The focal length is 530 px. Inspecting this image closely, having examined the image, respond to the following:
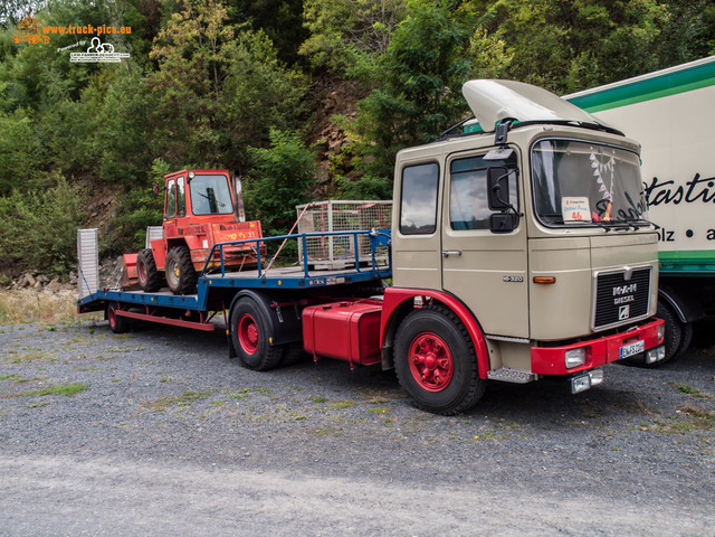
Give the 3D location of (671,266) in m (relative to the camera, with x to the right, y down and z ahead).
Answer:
(3.92, -0.02, 6.61)

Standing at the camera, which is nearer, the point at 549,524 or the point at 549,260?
the point at 549,524

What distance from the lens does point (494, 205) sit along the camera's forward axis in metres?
4.53

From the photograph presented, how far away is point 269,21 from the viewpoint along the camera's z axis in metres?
25.7

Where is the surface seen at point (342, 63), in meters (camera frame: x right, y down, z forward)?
(-0.63, -8.62, 22.28)

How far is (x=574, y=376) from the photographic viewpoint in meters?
4.75

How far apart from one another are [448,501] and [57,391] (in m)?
5.69

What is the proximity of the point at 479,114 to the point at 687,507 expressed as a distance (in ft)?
12.1

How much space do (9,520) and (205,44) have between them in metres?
23.5

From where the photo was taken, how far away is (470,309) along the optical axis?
5086 mm

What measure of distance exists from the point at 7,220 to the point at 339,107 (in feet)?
56.3

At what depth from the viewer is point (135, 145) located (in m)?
22.5

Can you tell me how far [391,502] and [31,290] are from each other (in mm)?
23045

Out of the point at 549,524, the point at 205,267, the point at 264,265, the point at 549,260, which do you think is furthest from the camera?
the point at 264,265

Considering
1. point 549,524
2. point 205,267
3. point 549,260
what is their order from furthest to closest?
point 205,267, point 549,260, point 549,524

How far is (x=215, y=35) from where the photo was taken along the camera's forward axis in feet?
73.8

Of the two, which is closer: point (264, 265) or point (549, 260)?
point (549, 260)

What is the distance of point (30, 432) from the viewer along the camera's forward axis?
18.1ft

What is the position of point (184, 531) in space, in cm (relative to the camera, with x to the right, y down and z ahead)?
(-110, 168, 338)

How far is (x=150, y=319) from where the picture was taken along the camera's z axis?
10.6 meters

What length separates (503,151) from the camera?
465cm

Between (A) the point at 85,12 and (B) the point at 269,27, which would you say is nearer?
(B) the point at 269,27

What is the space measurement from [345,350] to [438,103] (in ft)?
28.7
